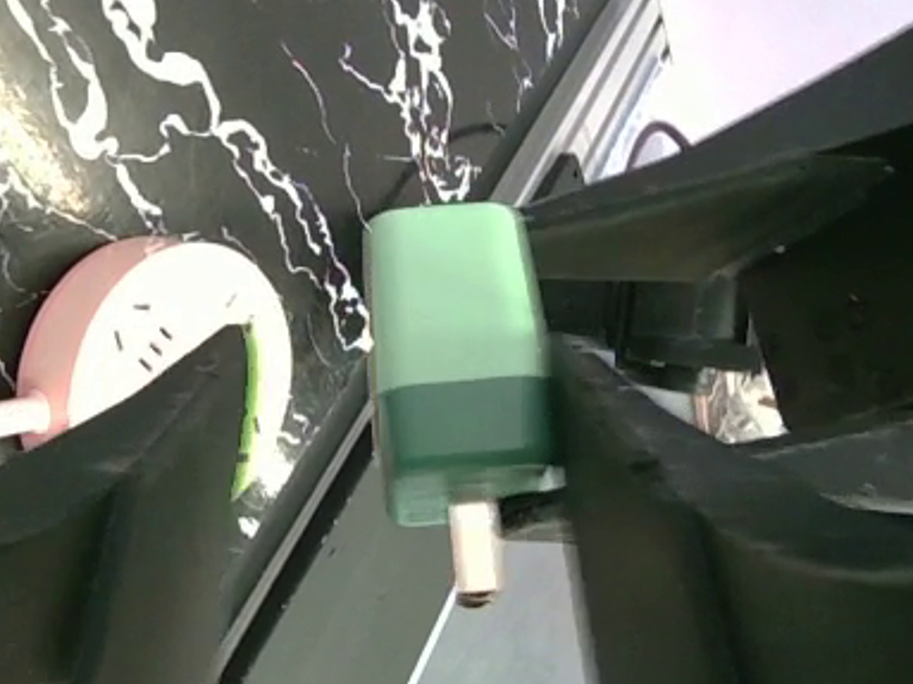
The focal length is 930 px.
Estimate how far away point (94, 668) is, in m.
0.07
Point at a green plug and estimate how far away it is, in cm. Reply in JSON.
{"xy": [461, 337], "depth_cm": 13.9}
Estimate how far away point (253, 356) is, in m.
0.34
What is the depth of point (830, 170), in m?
0.16
